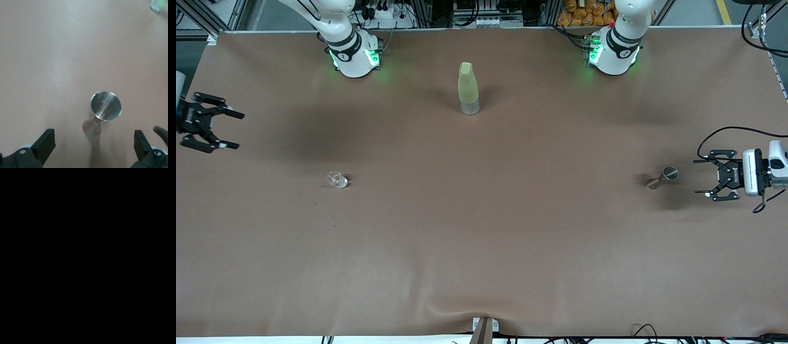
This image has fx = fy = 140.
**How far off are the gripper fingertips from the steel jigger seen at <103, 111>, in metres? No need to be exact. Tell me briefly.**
Something like 0.07 m.

